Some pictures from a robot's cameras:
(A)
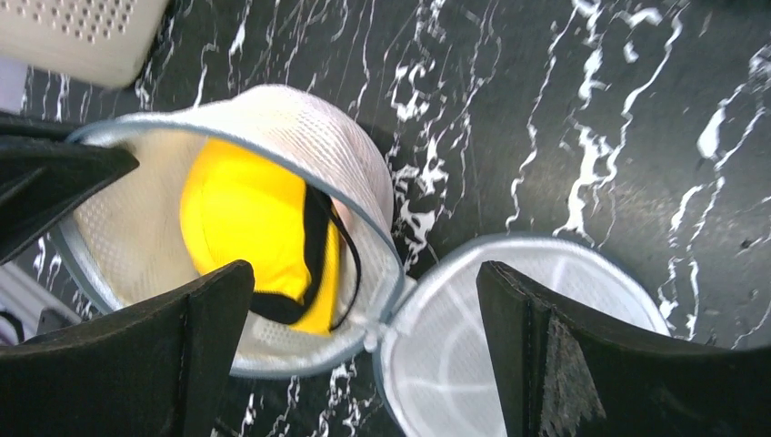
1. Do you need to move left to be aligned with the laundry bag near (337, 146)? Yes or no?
yes
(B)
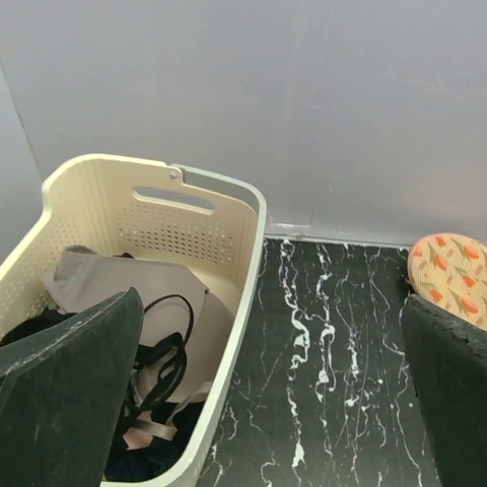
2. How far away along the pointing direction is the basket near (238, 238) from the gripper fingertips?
30.1 centimetres
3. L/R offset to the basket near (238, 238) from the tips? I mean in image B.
left: 4.8 centimetres
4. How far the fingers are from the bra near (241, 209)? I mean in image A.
10.6 centimetres
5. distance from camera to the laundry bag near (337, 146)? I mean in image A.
20.5 centimetres
